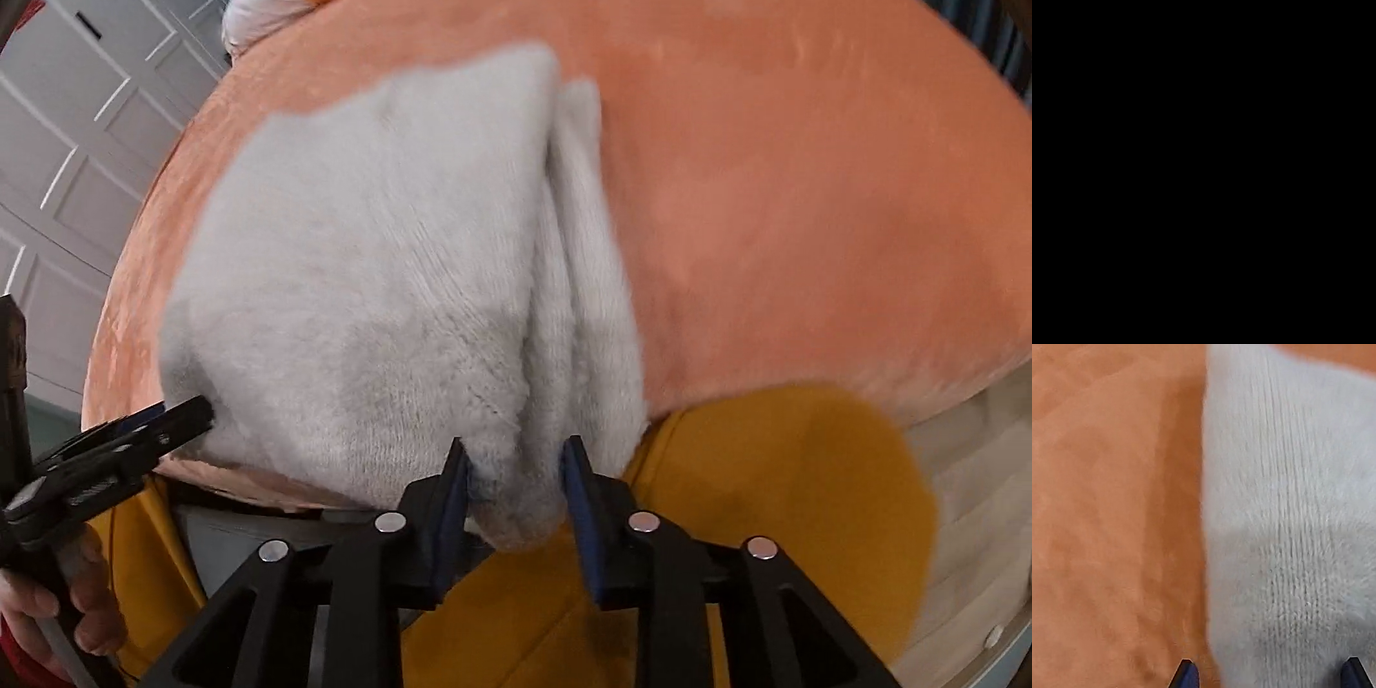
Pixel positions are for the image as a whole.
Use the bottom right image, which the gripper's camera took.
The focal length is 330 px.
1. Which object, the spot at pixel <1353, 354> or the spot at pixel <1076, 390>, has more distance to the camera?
the spot at pixel <1353, 354>
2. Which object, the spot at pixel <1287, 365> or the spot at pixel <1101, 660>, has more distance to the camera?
the spot at pixel <1287, 365>
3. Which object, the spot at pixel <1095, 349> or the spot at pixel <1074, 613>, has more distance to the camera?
the spot at pixel <1095, 349>
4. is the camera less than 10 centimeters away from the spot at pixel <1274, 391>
no
